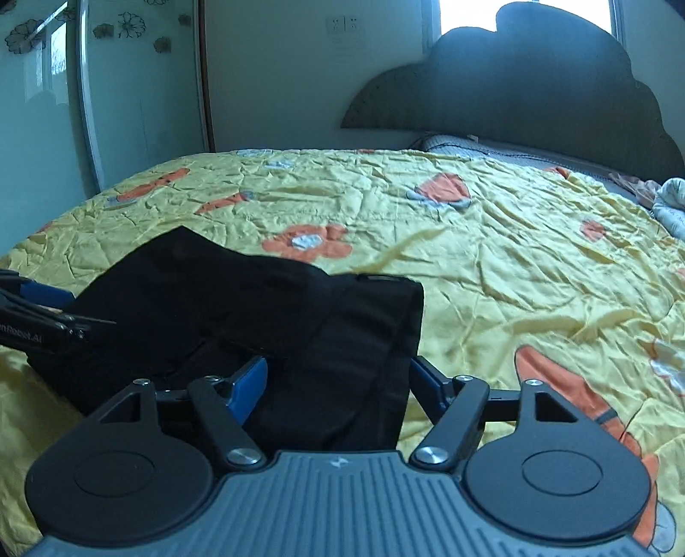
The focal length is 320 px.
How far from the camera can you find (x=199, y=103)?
1380mm

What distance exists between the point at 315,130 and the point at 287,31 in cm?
54.7

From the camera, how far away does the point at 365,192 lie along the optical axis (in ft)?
1.565

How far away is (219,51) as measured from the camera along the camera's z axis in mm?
1256

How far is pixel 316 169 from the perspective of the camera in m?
0.595

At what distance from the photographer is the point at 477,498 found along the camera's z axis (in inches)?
1.69

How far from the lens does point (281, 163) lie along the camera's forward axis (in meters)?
0.656

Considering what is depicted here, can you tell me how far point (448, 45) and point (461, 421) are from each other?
1545 mm

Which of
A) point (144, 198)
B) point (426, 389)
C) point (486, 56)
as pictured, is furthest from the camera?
point (486, 56)

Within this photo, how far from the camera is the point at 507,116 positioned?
45.87 inches

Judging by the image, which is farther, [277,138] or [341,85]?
[277,138]

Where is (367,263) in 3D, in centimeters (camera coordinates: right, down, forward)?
(2.8, -2.2, 30.4)

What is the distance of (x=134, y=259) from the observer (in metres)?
0.268

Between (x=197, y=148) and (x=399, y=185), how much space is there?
140.2cm

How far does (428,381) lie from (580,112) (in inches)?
66.72

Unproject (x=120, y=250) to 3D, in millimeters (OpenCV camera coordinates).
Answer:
(-287, -48, 353)

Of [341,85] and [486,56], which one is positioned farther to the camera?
[341,85]

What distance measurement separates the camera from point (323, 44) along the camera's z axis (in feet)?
3.911

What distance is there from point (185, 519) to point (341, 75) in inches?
62.80

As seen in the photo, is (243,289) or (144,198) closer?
(243,289)

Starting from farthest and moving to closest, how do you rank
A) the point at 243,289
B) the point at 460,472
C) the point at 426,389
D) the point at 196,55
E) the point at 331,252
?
1. the point at 196,55
2. the point at 331,252
3. the point at 243,289
4. the point at 426,389
5. the point at 460,472

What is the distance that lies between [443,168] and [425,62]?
91.6 cm

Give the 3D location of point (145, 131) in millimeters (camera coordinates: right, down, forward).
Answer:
(-818, -659, 1071)
